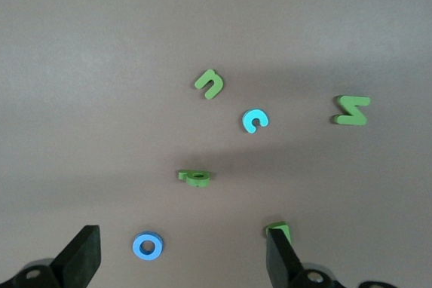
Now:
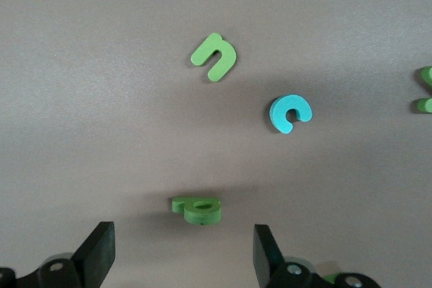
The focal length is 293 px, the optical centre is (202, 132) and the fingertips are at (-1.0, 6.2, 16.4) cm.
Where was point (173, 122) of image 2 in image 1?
[181, 122]
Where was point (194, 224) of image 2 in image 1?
[193, 186]
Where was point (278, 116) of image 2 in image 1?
[247, 122]
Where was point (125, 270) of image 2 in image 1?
[145, 215]
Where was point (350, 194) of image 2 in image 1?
[290, 172]
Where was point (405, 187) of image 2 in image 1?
[325, 169]
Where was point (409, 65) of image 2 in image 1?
[330, 94]
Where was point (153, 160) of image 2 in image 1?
[167, 145]
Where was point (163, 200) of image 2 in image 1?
[172, 171]
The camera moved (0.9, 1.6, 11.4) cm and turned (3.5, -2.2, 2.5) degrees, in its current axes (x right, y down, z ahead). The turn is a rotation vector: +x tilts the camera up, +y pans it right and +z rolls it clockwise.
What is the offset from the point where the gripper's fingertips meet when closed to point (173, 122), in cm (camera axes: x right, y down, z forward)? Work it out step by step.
In image 1: (181, 122)
Lens distortion: small
With the camera's turn undone = (181, 122) rotated by (-3.5, 2.2, -2.5) degrees = (192, 141)
Disparity in x = 192 - 173 = 19 px
Pixels from centre = 192 - 202 = -10 px
Depth = (focal length * move right - pixels from centre * move ahead) / disparity = (293 * 0.9 - (-10) * 11.4) / 19 = (263.7 - (-114)) / 19 = 377.7 / 19 = 19.9 cm
Right of the camera = (x - centre x) * depth / focal length = (173 - 202) * 19.9 / 293 = -2.0 cm
Down from the camera = (y - centre y) * depth / focal length = (122 - 132) * 19.9 / 293 = -0.7 cm
Offset = (right, down, depth) - fingertips = (-2.0, -0.7, 19.9) - (-1.0, 6.2, 16.4) = (-1.0, -6.9, 3.5) cm
Between the fingers? no
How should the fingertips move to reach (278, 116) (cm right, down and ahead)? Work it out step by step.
In image 1: (247, 122)
Lens distortion: small
With the camera's turn undone = (247, 122) rotated by (-3.5, 2.2, -2.5) degrees = (258, 138)
Disparity in y = 138 - 116 = 22 px
Pixels from centre = 138 - 132 = 6 px
Depth = (focal length * move down - pixels from centre * move ahead) / disparity = (293 * 1.6 - 6 * 11.4) / 22 = (468.8 - 68.4) / 22 = 400.4 / 22 = 18.2 cm
Right of the camera = (x - centre x) * depth / focal length = (278 - 202) * 18.2 / 293 = 4.7 cm
Down from the camera = (y - centre y) * depth / focal length = (116 - 132) * 18.2 / 293 = -1.0 cm
Offset = (right, down, depth) - fingertips = (4.7, -1.0, 18.2) - (-1.0, 6.2, 16.4) = (5.7, -7.2, 1.8) cm
Between the fingers? no
